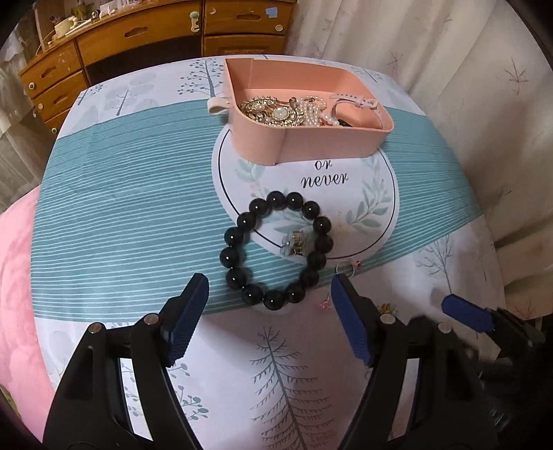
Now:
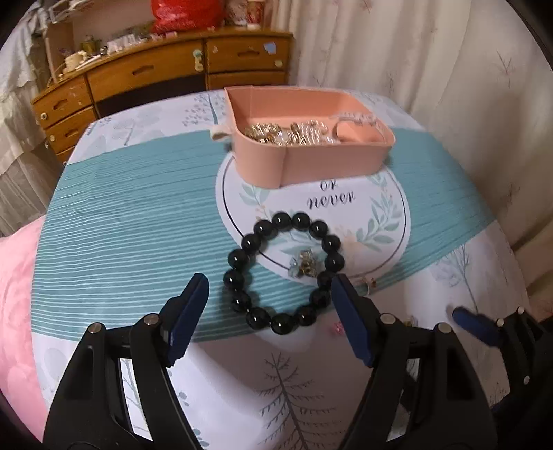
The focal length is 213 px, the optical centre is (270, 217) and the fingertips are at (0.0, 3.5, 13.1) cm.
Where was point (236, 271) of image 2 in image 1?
[232, 249]
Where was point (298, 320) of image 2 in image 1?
[288, 297]
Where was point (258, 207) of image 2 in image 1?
[253, 184]
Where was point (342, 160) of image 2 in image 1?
[338, 142]
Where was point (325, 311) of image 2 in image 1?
[313, 289]
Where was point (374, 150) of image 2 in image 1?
[371, 135]
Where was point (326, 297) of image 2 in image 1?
[314, 277]
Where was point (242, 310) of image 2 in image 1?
[238, 287]
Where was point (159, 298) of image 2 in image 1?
[158, 274]
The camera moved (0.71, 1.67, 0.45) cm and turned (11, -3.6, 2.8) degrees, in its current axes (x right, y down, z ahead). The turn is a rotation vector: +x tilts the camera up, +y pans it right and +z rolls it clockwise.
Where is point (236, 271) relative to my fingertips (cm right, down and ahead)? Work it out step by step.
Same point in image 1: (232, 249)
Lens distortion: small
Without the rotation = (232, 249) rotated by (-11, 3.6, -2.8) degrees = (247, 294)
Shift in y = 294 - 271 = 23 px
Pixels from centre = 294 - 217 = 77 px
Depth = (focal length × move down - pixels from centre × move ahead) / shift = (213 × 1.67 - 77 × 0.45) / 23 = (355.71 - 34.65) / 23 = 321.06 / 23 = 14.0 cm
Right of the camera ≈ -2.3 cm
Down from the camera ≈ 3.7 cm
From the fingertips = (right, down, depth) - fingertips = (-2.3, 3.7, 14.0) - (0.0, 3.5, 13.1) = (-2.3, 0.2, 0.9) cm
Would closing now pinch that exact spot? maybe
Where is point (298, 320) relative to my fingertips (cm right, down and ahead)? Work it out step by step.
Same point in image 1: (288, 297)
Lens distortion: too large to triangulate
Estimated depth ≈ 13.3 cm
Right of the camera ≈ 2.0 cm
Down from the camera ≈ 7.1 cm
From the fingertips = (right, down, depth) - fingertips = (2.0, 7.1, 13.3) - (0.0, 3.5, 13.1) = (2.0, 3.6, 0.2) cm
Would closing now pinch that exact spot? no
